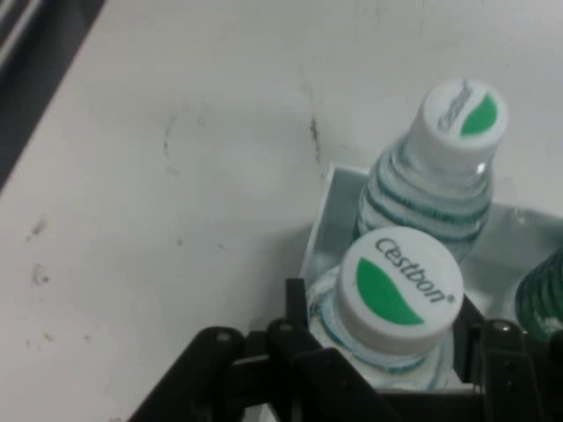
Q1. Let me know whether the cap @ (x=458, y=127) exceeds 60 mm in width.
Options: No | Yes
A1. No

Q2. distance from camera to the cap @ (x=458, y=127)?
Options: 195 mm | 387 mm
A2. 195 mm

